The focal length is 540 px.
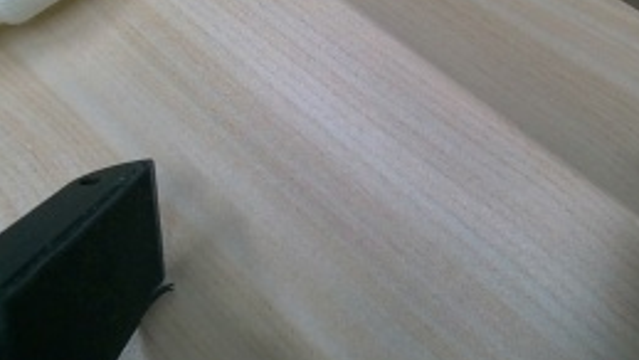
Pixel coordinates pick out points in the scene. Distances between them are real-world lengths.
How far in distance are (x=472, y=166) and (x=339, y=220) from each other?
0.095 feet

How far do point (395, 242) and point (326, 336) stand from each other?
21 millimetres

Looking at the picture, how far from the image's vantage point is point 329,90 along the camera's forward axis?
115mm

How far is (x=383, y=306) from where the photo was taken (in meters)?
0.097

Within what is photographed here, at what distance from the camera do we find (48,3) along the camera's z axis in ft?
0.414

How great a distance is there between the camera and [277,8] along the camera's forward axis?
12.5 cm

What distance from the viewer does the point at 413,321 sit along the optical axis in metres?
0.096

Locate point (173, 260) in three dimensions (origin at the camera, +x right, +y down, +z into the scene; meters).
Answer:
(-0.027, 0.015, 0.105)

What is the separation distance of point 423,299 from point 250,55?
0.065 m

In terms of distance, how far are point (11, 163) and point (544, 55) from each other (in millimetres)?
116

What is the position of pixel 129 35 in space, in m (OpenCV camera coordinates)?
(-0.044, -0.034, 0.126)

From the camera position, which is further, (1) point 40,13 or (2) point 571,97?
(1) point 40,13

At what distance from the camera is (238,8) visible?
0.414 ft

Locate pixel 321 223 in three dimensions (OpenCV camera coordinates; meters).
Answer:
(0.001, 0.008, 0.104)

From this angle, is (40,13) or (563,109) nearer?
(563,109)

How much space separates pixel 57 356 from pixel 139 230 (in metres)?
0.020

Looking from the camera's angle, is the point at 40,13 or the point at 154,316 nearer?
the point at 154,316

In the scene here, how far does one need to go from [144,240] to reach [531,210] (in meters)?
0.070

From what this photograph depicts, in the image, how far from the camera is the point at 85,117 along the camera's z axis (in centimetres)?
11.8

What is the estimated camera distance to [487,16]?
0.119m

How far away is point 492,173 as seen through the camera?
0.105 m
